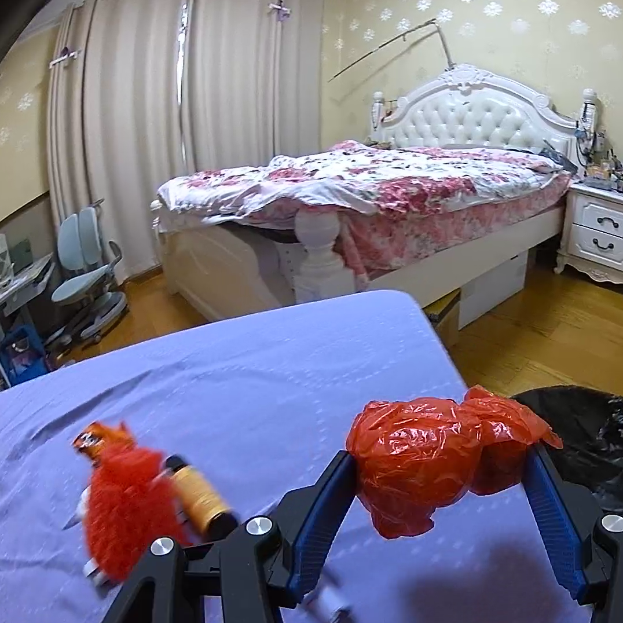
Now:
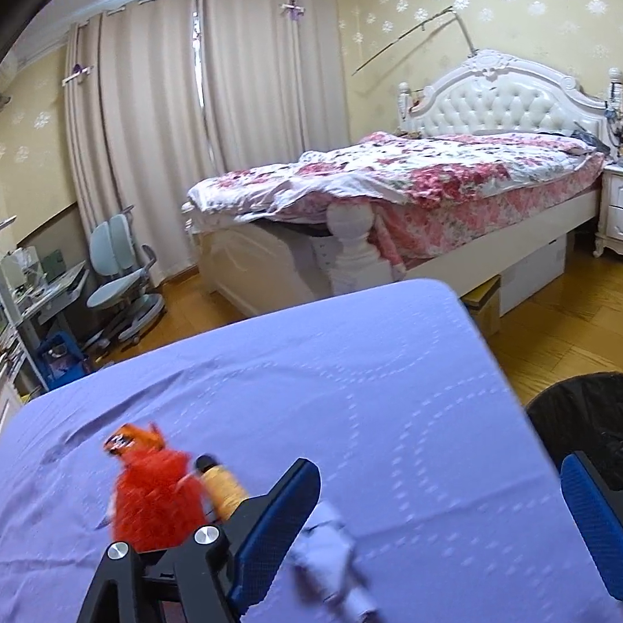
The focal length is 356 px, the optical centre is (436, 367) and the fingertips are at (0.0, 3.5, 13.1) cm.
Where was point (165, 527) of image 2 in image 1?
[138, 525]
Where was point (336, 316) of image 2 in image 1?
[302, 322]
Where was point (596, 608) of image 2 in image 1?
[559, 603]
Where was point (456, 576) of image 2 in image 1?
[424, 573]
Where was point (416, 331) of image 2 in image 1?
[382, 340]
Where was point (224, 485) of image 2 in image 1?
[196, 485]
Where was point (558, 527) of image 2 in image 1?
[520, 527]
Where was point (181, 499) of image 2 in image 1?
[155, 498]
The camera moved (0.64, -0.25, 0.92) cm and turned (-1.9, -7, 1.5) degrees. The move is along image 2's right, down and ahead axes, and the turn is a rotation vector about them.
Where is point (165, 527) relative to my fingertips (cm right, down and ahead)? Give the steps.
Same point in image 1: (138, 525)
Lens distortion: too large to triangulate
Depth ≈ 11.5 cm
Right of the camera ≈ -12.5 cm
Down from the camera ≈ 7.4 cm
Offset = (right, down, depth) - fingertips = (-12.5, 7.4, 11.5) - (0.0, 3.5, 13.1) = (-12.5, 3.9, -1.6) cm
If I closed now, would that point be between the fingertips? no
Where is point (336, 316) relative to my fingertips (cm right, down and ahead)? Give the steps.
Same point in image 1: (302, 322)
Lens distortion: too large to triangulate
Depth ≈ 33.1 cm
Right of the camera ≈ -9.7 cm
Down from the camera ≈ -4.9 cm
Offset = (right, down, depth) - fingertips = (-9.7, -4.9, 33.1) - (0.0, 3.5, 13.1) = (-9.7, -8.4, 20.0) cm
If I closed now, would that point be between the fingertips? no
